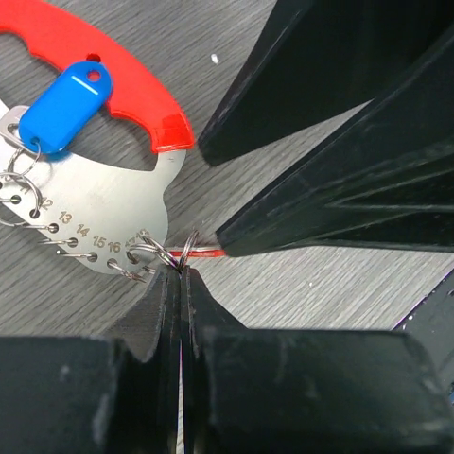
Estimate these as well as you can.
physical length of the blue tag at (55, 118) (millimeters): 50
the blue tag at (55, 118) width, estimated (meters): 0.021
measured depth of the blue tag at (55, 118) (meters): 0.162
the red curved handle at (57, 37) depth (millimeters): 171
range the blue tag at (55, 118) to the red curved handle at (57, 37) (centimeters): 4.1
